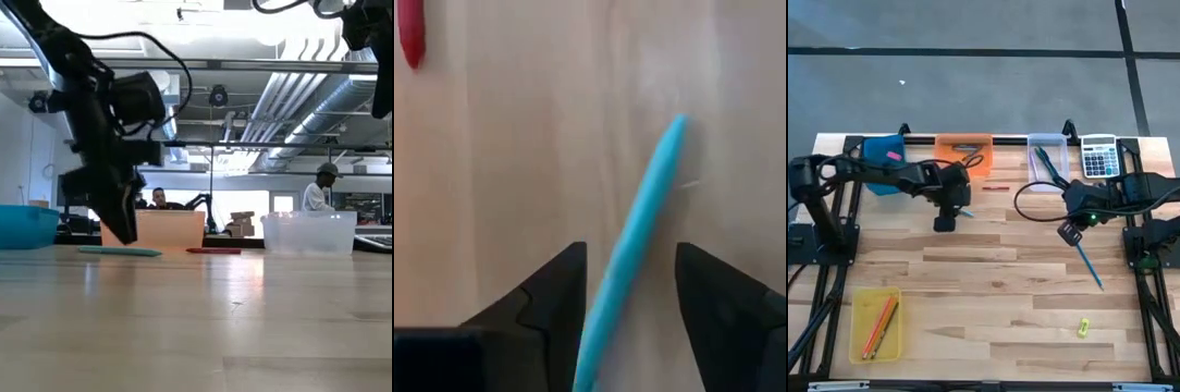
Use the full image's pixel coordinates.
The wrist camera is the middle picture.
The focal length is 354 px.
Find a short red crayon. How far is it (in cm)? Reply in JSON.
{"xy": [412, 32], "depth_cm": 12.7}
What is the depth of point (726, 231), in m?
0.12
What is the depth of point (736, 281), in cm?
7.7
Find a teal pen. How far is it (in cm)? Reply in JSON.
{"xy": [638, 233], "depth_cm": 11.9}
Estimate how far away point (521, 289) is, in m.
0.07
